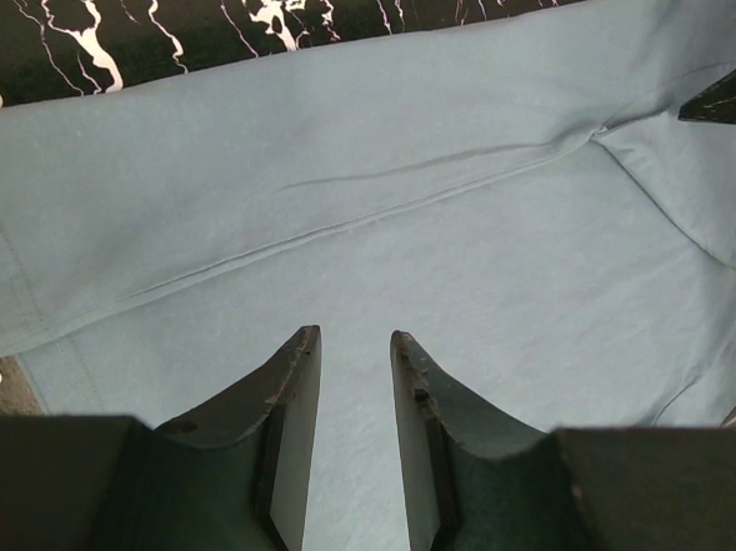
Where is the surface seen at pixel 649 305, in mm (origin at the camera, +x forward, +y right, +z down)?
(439, 253, 27)

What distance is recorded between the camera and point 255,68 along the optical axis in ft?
0.906

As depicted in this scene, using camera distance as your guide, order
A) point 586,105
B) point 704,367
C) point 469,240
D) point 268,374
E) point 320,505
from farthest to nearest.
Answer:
point 704,367 > point 586,105 > point 469,240 > point 320,505 > point 268,374

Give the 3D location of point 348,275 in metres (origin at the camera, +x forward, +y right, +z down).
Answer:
(0.312, -0.013, 0.000)

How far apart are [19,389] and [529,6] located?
40.5 centimetres

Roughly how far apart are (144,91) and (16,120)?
0.199ft

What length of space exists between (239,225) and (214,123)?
58mm

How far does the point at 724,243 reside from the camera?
0.477 meters

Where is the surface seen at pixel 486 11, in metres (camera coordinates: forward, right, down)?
(0.339, 0.083, -0.184)

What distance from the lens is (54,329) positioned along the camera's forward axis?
245mm

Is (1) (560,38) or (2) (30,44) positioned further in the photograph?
(1) (560,38)

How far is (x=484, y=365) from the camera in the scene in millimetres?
366

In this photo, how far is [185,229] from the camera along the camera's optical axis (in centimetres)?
26.8

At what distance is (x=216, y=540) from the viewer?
56 mm

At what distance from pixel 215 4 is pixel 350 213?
0.139m

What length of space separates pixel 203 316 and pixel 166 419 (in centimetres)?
6.1

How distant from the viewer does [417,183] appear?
0.327 metres

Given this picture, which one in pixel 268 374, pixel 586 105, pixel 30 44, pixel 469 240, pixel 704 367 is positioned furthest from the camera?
pixel 704 367

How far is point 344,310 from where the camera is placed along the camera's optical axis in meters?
0.313

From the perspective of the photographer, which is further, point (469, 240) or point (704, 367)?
point (704, 367)

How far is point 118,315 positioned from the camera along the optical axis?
0.845 feet

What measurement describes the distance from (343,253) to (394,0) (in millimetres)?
164

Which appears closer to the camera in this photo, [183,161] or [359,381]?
[183,161]
